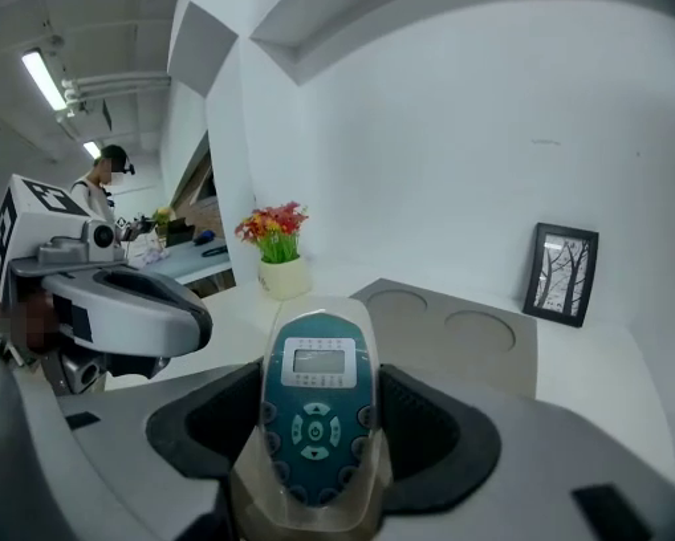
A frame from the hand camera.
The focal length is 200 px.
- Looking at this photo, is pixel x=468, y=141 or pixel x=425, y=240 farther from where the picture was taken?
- Pixel x=425, y=240
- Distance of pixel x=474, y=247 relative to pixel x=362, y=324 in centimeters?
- 36.7 cm
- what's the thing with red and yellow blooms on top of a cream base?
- It's a potted bunch of flowers.
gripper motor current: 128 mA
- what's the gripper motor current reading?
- The gripper motor current is 128 mA.
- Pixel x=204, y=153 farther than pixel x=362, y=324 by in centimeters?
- 103.0 cm
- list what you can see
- I can see a teal and beige remote in the gripper, a pot of flowers, a framed picture, a grey panel with two round recesses, another gripper device on the left, and a person in the background.
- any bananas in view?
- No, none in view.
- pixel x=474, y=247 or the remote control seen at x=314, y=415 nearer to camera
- The remote control seen at x=314, y=415
